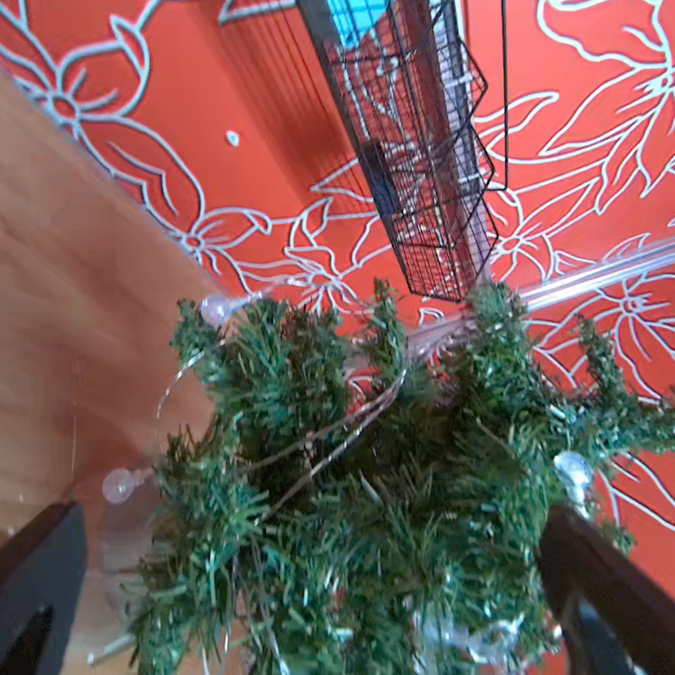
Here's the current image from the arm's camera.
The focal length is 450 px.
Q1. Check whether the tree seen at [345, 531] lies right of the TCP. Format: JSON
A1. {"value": true}

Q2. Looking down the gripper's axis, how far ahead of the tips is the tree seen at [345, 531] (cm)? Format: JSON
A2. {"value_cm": 7.5}

